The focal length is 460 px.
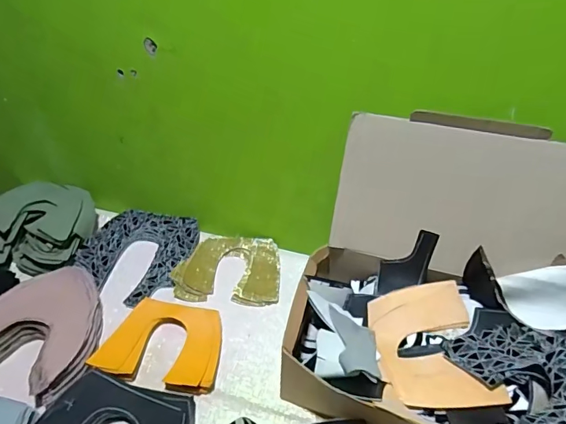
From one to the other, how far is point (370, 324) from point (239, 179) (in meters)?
0.306

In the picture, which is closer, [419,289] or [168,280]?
[419,289]

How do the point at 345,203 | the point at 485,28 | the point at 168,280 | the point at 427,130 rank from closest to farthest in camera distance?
the point at 485,28
the point at 427,130
the point at 345,203
the point at 168,280

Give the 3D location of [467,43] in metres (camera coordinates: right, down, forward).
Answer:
(0.211, -0.194, 0.521)

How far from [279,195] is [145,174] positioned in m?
0.248

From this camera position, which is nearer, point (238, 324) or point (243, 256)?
point (238, 324)

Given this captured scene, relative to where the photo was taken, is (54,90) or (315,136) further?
(54,90)

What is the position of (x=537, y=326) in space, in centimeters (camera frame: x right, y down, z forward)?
(31.0, 14.0, 55.5)

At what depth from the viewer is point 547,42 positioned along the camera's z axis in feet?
1.615

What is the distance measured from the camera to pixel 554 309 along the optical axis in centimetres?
55.4

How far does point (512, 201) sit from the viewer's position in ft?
1.833

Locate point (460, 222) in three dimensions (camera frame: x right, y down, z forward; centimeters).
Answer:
(22.9, 1.3, 58.8)

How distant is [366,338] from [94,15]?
56.3 cm

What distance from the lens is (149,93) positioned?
68.4 centimetres

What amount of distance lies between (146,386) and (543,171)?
570 mm

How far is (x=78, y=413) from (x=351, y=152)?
47.5cm

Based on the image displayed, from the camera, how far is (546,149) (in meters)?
0.534

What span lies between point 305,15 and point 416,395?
18.21 inches

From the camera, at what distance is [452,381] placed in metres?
0.520

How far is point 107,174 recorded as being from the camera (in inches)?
32.62

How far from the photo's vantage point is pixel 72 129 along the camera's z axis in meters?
0.782

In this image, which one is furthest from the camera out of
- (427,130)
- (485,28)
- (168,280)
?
(168,280)

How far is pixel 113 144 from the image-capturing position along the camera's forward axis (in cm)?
76.8
